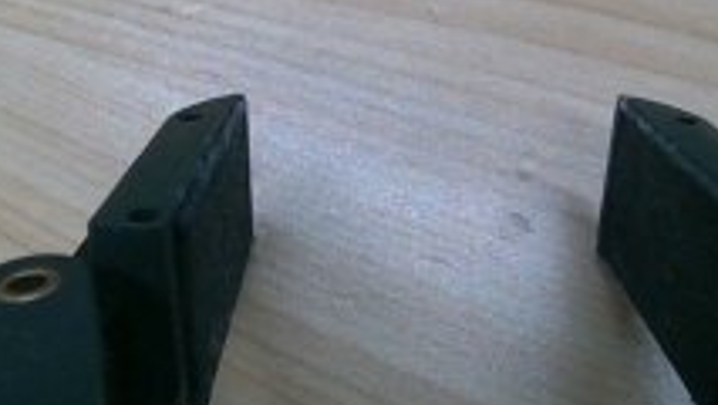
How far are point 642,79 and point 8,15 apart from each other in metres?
0.111

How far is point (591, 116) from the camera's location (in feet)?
0.382

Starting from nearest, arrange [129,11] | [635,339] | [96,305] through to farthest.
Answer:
1. [96,305]
2. [635,339]
3. [129,11]

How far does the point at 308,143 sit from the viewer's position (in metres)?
0.116

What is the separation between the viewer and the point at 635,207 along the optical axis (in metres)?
0.086

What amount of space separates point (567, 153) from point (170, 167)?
65mm

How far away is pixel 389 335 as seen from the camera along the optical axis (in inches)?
4.07

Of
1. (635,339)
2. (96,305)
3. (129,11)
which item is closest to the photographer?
(96,305)

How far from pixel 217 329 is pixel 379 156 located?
4.5 cm

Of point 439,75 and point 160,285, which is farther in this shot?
point 439,75

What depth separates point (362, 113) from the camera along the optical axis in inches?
4.65

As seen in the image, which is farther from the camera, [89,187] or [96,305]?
[89,187]

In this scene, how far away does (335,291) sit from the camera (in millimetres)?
106

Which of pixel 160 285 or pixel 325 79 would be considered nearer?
pixel 160 285

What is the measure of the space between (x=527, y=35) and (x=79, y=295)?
8.8 cm

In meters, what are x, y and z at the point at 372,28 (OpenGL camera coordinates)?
(0.002, 0.030, -0.125)

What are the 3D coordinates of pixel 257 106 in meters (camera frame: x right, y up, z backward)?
(-0.016, 0.016, -0.119)

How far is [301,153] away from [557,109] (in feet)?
0.137

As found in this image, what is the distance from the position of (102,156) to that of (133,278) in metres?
0.055

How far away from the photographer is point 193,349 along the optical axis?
0.071 meters

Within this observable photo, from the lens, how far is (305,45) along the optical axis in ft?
0.406

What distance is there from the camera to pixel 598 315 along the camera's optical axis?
104mm

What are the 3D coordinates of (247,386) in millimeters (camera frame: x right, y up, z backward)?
(-15, -24, -101)
